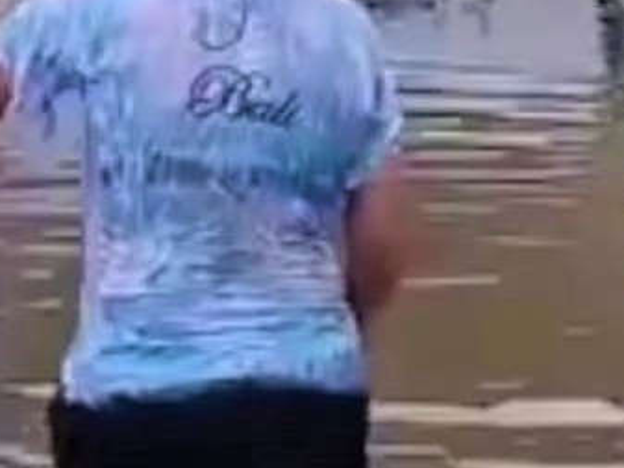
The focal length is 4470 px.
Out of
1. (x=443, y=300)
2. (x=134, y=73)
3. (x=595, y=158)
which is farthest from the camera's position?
(x=595, y=158)

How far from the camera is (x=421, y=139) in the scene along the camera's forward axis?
12972mm

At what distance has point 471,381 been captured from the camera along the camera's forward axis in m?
8.89

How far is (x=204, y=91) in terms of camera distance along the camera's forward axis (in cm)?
584

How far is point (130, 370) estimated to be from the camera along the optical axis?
588cm

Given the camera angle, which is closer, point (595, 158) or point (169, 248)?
point (169, 248)

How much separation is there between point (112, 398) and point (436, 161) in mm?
6559

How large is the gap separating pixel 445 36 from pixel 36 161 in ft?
17.1

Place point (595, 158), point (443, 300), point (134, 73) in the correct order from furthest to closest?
point (595, 158) > point (443, 300) > point (134, 73)

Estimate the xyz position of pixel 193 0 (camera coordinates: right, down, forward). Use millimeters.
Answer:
(-156, -307, 5879)

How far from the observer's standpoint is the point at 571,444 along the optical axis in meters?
8.30

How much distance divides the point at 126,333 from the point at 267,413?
219mm

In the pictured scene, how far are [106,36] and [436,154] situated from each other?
6743 mm

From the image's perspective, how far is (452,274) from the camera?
10277 mm

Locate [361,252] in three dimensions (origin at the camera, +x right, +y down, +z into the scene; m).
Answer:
(0.07, 0.02, 6.02)

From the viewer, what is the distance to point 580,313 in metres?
9.73

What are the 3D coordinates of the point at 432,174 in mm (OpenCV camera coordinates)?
(326, -160, 12089)

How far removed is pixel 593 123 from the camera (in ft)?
44.3

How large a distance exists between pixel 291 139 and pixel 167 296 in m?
0.26

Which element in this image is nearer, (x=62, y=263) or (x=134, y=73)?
(x=134, y=73)

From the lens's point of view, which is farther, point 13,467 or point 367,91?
point 13,467

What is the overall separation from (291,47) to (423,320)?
375 cm

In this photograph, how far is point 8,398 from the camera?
860cm
